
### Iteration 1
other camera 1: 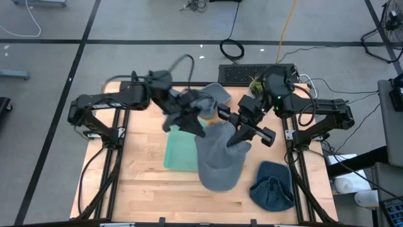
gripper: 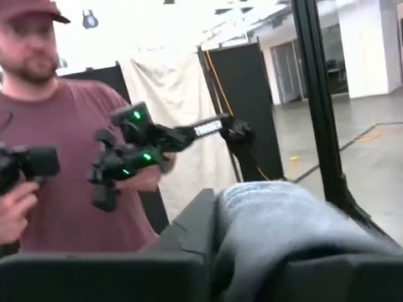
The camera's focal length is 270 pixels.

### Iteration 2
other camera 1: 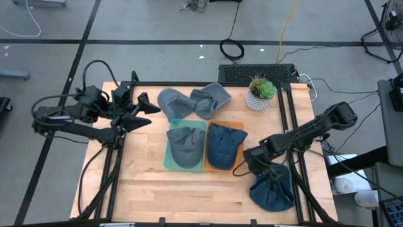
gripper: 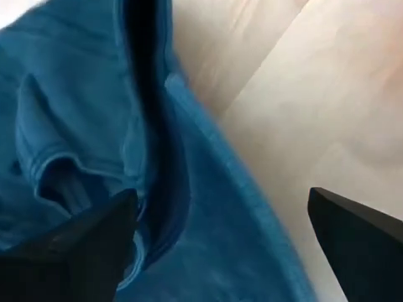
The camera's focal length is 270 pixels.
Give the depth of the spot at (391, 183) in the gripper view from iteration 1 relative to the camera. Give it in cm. 270 cm
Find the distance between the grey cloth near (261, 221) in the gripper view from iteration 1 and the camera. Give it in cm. 7 cm
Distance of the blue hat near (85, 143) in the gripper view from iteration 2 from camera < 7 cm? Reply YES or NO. NO
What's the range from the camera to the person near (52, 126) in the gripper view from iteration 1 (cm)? 67 cm
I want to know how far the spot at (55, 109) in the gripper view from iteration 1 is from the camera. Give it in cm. 68 cm
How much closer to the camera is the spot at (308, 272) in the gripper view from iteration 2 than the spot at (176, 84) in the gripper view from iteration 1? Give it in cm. 234 cm
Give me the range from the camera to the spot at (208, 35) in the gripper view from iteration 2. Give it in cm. 14 cm
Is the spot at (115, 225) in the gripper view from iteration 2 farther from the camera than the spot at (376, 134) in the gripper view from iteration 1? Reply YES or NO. NO
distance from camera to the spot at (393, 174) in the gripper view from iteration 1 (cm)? 287 cm
